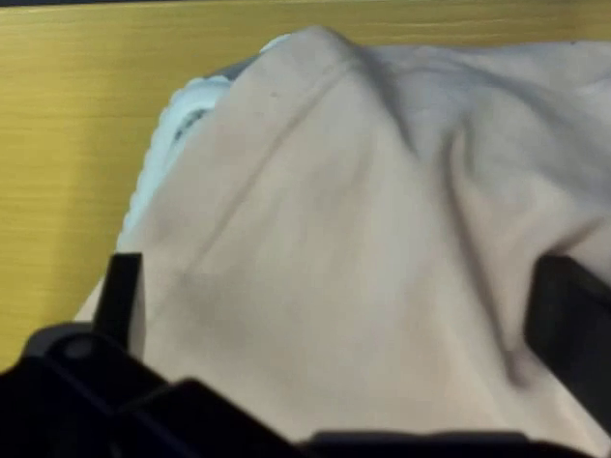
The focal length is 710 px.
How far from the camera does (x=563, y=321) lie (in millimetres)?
156

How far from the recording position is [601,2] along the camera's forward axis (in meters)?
0.300

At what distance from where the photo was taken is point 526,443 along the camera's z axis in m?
0.101

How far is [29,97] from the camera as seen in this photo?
346 millimetres

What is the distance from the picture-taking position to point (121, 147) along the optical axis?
1.134 feet

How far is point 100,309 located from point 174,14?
0.232 meters

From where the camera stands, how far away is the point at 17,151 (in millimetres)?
354

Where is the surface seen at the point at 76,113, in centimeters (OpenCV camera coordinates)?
(-11.5, -5.8, 34.5)

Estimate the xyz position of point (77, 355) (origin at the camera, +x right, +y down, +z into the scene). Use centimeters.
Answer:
(-3.6, 2.0, 10.9)

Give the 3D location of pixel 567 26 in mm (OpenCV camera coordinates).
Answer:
(106, -83, 304)

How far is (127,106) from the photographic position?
340 mm

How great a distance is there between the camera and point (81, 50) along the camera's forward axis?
1.103 ft

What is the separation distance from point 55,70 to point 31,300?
0.127 m

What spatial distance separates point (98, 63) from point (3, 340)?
0.167 m

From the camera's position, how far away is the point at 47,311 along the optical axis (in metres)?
0.375
